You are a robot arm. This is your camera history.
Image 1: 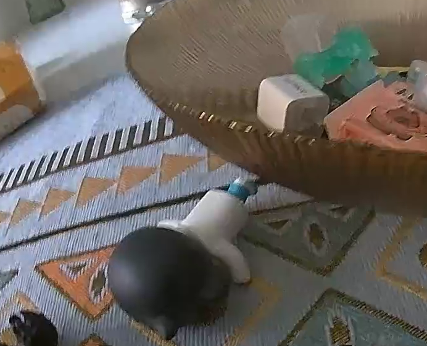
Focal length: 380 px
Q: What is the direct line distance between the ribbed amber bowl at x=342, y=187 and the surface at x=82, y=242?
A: 13 centimeters
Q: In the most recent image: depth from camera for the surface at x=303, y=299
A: 13 centimeters
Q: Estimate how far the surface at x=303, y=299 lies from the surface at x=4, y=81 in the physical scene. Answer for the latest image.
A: 29 centimeters
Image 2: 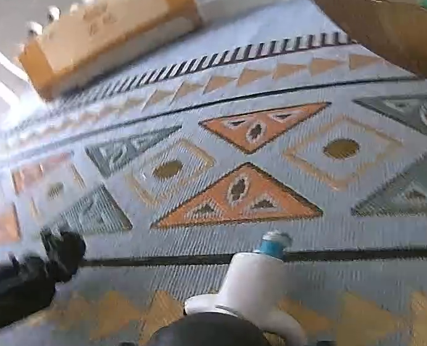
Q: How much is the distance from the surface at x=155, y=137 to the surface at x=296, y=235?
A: 13 centimeters
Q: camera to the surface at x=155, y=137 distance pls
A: 25 centimeters
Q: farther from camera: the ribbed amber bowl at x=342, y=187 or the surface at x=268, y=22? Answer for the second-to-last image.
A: the surface at x=268, y=22
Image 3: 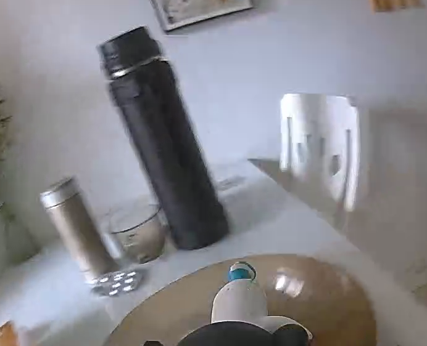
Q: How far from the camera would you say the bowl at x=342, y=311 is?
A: 31 centimeters
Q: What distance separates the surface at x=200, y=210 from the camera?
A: 62 centimeters
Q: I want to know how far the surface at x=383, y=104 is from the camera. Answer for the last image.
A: 114 centimeters
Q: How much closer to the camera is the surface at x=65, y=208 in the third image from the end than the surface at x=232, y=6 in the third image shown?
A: 77 centimeters
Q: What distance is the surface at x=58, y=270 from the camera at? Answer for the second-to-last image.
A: 17 centimeters
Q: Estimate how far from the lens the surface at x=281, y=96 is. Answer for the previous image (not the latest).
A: 23 centimeters
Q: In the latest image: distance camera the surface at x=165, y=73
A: 58 centimeters
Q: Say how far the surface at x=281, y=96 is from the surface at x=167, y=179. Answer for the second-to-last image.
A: 9 centimeters
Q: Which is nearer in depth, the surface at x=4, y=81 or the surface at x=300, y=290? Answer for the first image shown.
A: the surface at x=300, y=290
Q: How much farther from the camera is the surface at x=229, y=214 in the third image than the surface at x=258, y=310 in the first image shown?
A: 62 centimeters
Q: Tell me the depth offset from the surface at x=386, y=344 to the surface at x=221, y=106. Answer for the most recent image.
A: 75 centimeters
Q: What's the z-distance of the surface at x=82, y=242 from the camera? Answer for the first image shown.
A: 18 centimeters
